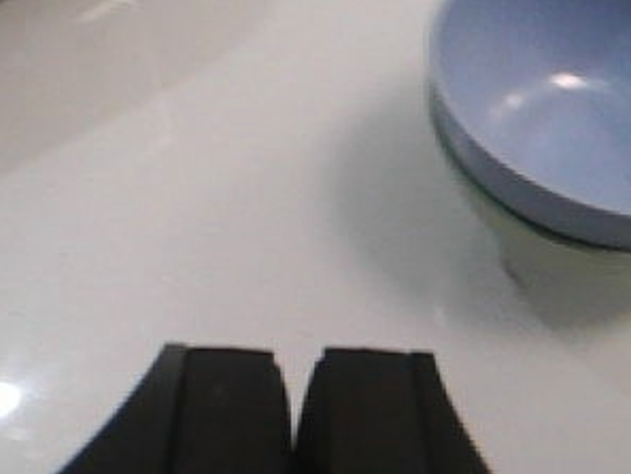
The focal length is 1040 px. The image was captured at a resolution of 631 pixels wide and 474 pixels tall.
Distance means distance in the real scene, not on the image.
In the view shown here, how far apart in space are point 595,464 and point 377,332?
0.088 m

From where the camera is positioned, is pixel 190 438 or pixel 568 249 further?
pixel 568 249

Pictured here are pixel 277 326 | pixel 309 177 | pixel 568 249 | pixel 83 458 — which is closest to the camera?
pixel 83 458

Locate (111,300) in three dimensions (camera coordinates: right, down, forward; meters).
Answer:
(-0.079, 0.025, 0.405)

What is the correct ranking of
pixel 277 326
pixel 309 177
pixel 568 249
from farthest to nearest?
1. pixel 309 177
2. pixel 277 326
3. pixel 568 249

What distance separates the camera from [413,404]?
105 millimetres

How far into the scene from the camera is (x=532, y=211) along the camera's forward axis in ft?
1.095

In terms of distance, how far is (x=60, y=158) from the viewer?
444mm

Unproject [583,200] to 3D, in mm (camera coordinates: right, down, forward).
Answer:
(81, -11, 316)

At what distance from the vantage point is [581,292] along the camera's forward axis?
0.390m

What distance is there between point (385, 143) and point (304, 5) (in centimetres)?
9.0

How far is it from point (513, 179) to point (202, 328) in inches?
5.34

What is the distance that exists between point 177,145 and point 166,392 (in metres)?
0.346

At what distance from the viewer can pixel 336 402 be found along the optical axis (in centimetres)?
10.5

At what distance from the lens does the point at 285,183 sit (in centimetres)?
42.8

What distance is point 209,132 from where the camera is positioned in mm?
445

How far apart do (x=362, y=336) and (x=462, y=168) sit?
78mm

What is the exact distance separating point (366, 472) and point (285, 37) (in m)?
0.395

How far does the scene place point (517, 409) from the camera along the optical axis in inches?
14.50

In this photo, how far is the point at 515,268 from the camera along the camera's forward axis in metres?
0.397

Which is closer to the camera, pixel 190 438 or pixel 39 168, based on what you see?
pixel 190 438

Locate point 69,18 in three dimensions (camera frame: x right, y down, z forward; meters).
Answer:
(-0.117, -0.104, 0.488)

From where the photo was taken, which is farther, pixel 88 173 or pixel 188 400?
pixel 88 173
